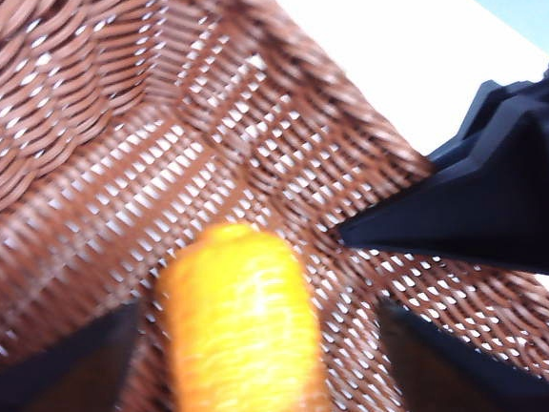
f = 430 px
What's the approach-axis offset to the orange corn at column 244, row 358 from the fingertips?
1.9 cm
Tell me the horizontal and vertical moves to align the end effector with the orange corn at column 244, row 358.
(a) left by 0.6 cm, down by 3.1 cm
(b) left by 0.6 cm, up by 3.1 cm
a
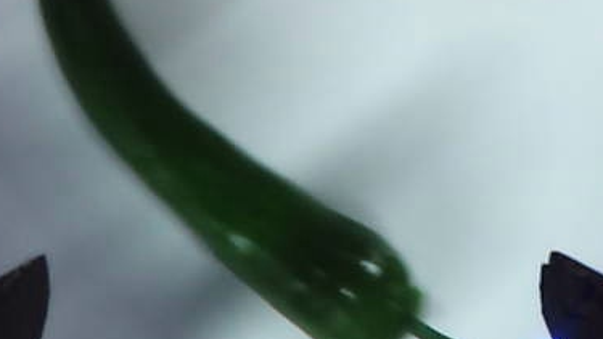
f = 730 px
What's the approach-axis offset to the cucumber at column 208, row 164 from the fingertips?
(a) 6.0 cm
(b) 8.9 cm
a
